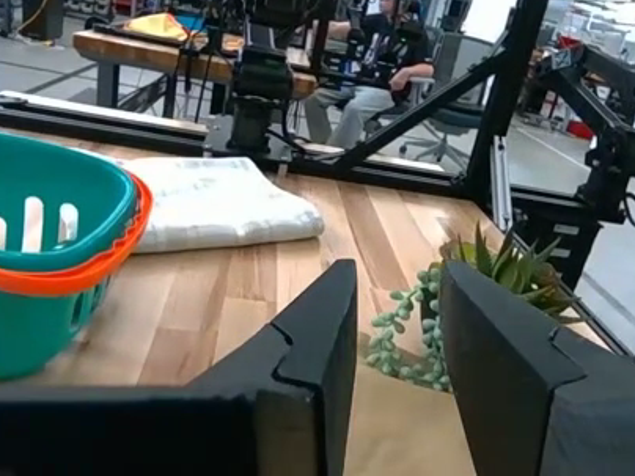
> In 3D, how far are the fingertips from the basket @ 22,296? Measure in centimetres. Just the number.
24.7
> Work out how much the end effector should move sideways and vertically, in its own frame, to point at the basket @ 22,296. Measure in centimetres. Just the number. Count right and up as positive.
[-18.8, -8.4]
